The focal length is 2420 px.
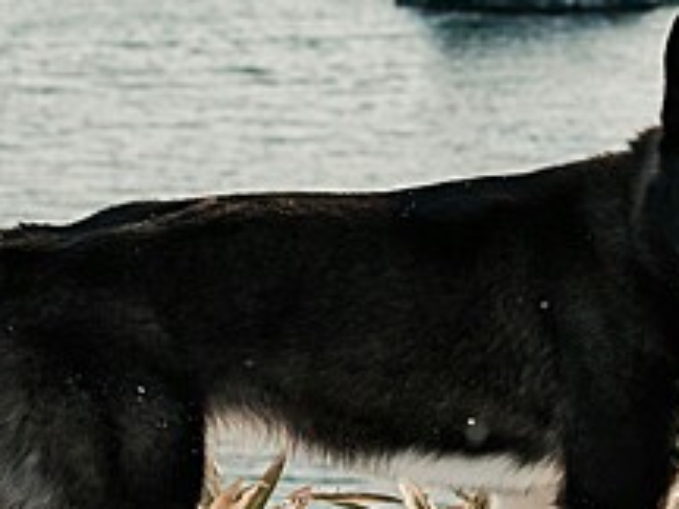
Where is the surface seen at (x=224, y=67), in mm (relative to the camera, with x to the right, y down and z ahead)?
(-2096, -3427, 44733)

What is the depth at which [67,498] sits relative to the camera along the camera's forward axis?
5.28 metres

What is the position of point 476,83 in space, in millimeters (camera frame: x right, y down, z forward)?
(2511, -3145, 44475)

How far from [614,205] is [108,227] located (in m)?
1.23

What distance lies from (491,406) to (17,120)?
34373 millimetres

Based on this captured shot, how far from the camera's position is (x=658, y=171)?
5.82 metres

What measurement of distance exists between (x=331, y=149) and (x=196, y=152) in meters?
2.07

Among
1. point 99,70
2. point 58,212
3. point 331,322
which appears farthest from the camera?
point 99,70

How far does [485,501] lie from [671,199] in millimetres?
1775

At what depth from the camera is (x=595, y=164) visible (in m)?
5.99

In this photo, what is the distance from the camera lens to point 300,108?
40.7m

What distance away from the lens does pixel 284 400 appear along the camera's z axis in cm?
560

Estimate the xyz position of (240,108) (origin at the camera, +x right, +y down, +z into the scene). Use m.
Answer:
(-1.65, -2.44, 40.67)

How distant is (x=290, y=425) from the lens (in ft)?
18.5

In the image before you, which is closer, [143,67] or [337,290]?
[337,290]

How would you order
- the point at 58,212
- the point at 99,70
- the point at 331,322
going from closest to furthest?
the point at 331,322 < the point at 58,212 < the point at 99,70

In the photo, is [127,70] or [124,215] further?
[127,70]

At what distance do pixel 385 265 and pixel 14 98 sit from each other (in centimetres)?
3632

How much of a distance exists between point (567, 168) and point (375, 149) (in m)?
31.8

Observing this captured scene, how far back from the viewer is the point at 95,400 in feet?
17.4

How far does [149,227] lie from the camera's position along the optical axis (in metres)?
5.56

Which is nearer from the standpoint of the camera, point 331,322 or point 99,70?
point 331,322

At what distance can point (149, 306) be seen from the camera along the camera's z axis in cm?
540
